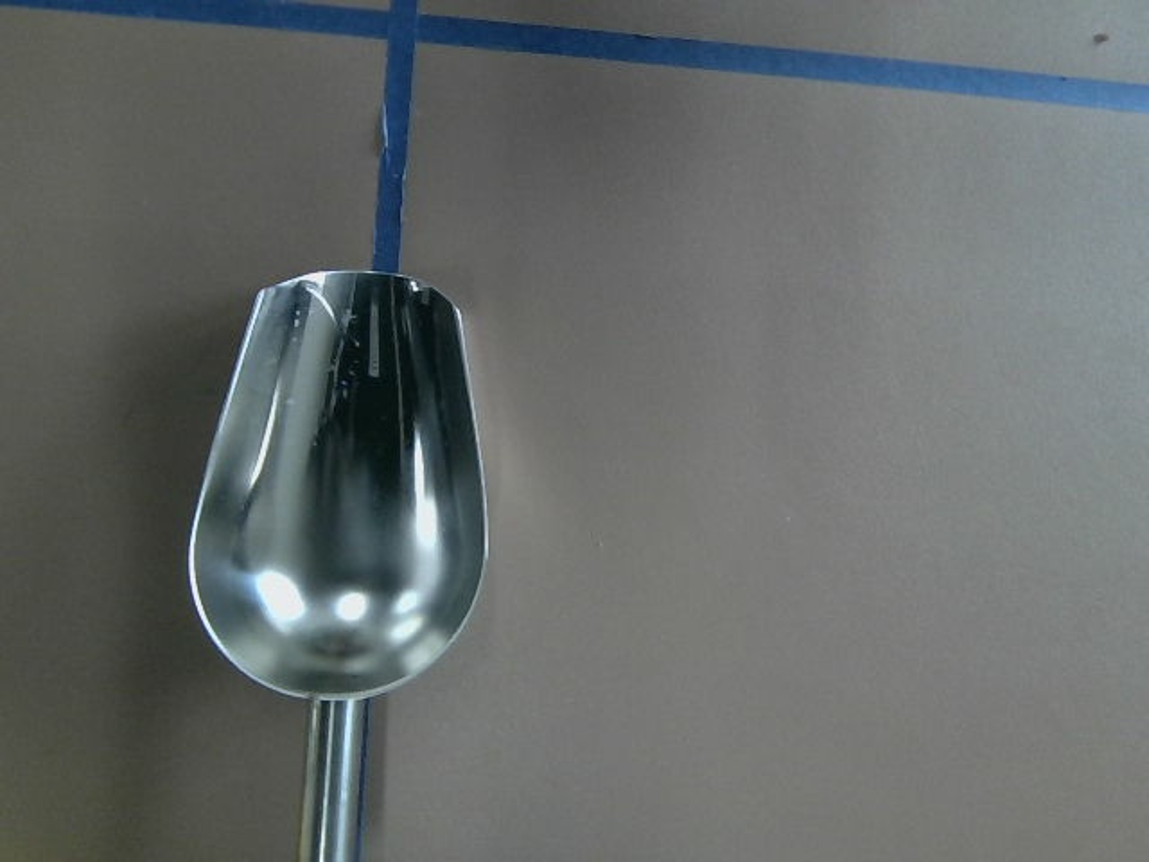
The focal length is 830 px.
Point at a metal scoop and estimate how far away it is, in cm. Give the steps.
Location: (343, 521)
Edge pixels: (193, 531), (475, 597)
Span in pixels = sqrt((475 - 193)^2 + (597 - 531)^2) = 290 px
Real span ≈ 9.7 cm
Depth = focal length * real span / span in pixels = 830 * 9.7 / 290 = 27.8 cm
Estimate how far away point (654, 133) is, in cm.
31.2
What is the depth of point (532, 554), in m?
0.325
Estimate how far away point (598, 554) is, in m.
0.326
